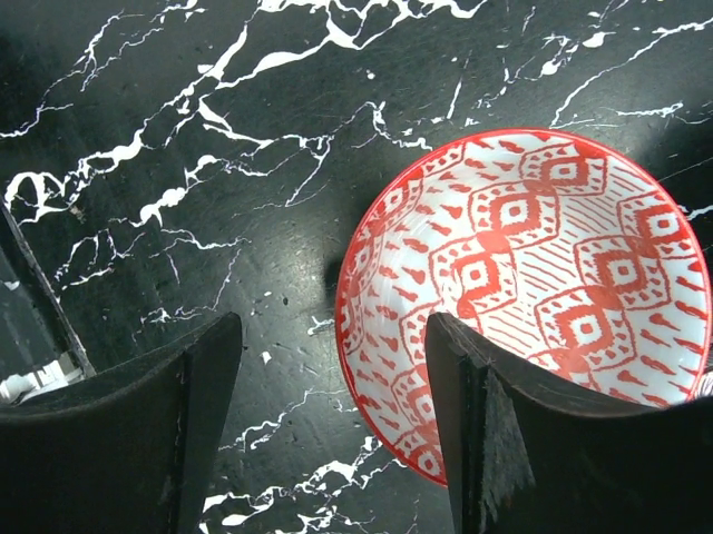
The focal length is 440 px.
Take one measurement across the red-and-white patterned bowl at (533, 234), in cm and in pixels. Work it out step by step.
Real span ≈ 11.5 cm
Edge pixels: (338, 350), (691, 229)
Span in the image = √((691 − 338)² + (350 − 229)²) = 373 px
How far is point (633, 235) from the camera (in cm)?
14.7
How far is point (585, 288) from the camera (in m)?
0.171
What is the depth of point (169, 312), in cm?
23.5
